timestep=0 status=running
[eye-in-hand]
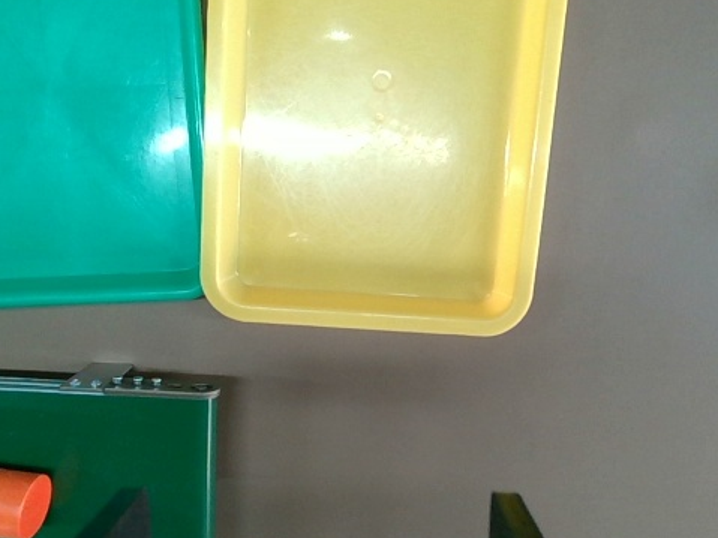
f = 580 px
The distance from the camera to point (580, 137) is 19 in.
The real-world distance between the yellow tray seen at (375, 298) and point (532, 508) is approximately 10 in.
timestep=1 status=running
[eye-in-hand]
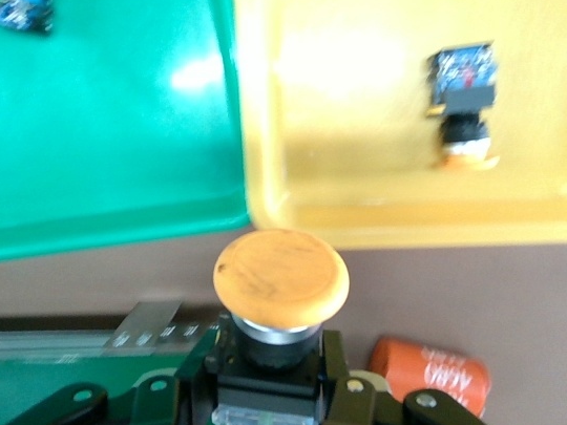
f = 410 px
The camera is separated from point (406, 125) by 11 in.
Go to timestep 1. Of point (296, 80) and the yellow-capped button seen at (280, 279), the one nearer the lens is the yellow-capped button seen at (280, 279).
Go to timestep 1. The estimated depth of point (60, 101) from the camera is 11 in.
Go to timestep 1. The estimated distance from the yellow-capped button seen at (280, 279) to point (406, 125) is 8 in.
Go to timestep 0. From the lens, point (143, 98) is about 18 in away.
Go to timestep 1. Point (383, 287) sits 12 in from the camera.
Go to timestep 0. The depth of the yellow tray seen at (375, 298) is 19 in.
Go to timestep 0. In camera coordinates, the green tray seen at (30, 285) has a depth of 18 in.
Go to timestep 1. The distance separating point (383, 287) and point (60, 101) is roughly 11 in.
